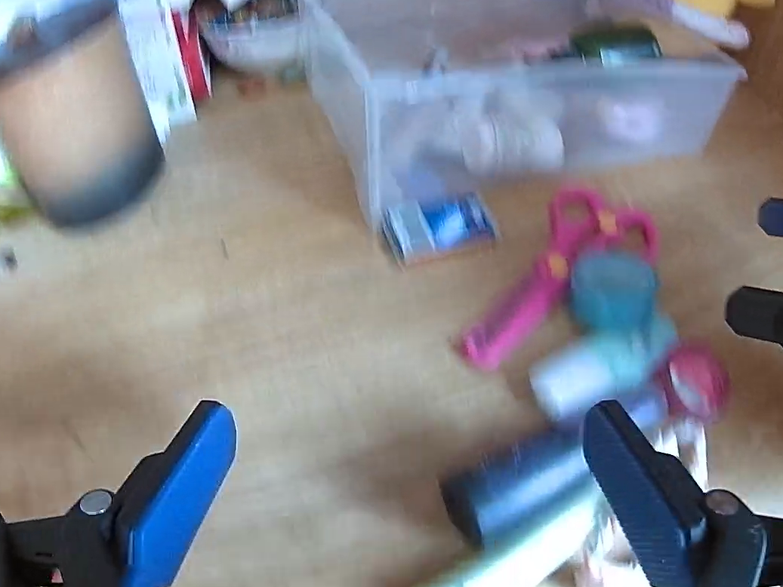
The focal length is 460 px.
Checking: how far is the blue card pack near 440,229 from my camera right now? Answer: ~21.4 centimeters.
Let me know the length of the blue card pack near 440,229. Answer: ~5.4 centimeters.
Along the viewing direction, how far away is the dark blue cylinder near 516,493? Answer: ~12.4 centimeters.
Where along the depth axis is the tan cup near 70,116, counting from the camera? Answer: ~16.8 centimeters.
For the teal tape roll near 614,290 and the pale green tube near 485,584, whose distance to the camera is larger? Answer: The teal tape roll.
